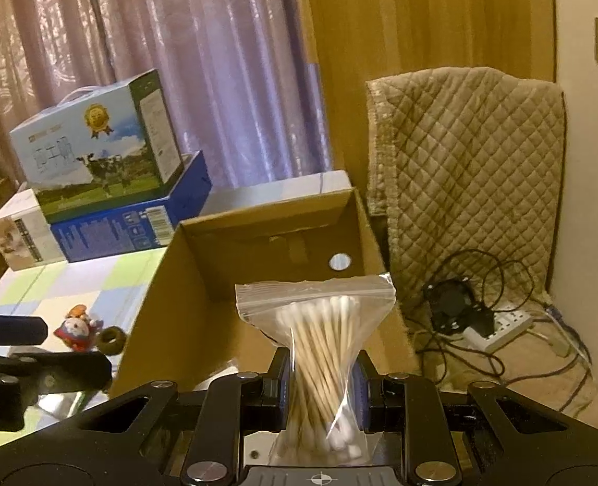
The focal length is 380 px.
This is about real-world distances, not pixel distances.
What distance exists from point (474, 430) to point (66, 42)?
188.0cm

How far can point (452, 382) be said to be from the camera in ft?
2.217

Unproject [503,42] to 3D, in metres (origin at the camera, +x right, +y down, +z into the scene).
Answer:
(0.392, -0.400, 0.616)

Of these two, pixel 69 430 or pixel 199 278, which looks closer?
pixel 69 430

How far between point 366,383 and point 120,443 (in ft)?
0.214

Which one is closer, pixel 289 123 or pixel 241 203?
pixel 241 203

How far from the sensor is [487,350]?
70.7 centimetres

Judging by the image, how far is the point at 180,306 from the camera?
40.3 cm

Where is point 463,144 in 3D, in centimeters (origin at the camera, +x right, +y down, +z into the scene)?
(30.7, -19.0, 67.7)

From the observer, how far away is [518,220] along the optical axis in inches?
28.93

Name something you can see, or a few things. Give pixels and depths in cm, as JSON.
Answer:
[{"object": "cotton-swab bag", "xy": [319, 353], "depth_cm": 13.6}]

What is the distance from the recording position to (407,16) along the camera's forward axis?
2.000ft

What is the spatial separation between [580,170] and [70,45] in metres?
1.854

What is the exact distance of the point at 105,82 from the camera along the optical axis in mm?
1394

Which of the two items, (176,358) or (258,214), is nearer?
(176,358)

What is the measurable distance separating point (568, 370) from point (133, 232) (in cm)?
87.2

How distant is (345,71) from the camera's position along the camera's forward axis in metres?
0.676

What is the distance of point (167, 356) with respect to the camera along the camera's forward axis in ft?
1.130
